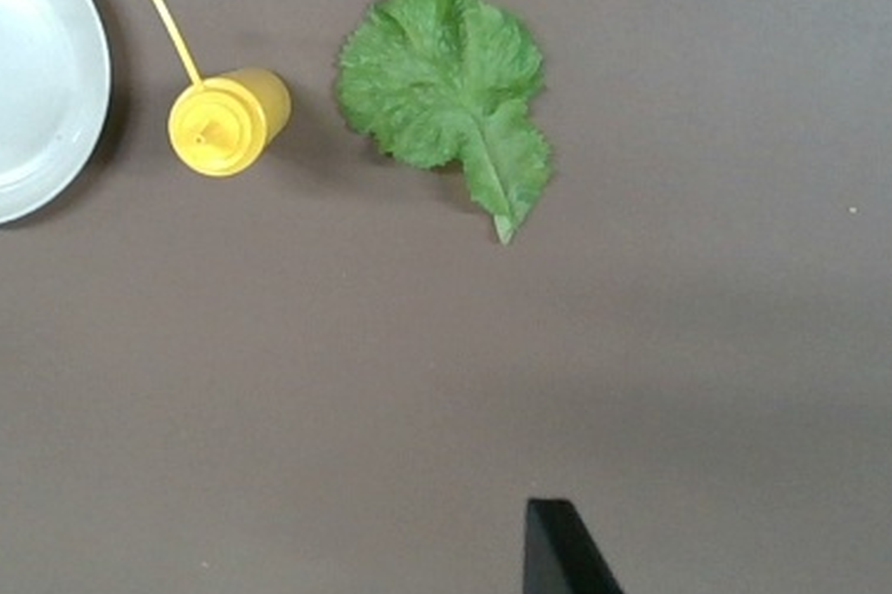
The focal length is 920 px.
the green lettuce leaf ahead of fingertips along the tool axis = 16.0 inches
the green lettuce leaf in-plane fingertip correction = right: 3.4 inches / up: 3.1 inches
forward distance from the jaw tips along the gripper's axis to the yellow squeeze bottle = 10.9 inches
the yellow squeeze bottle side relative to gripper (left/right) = left
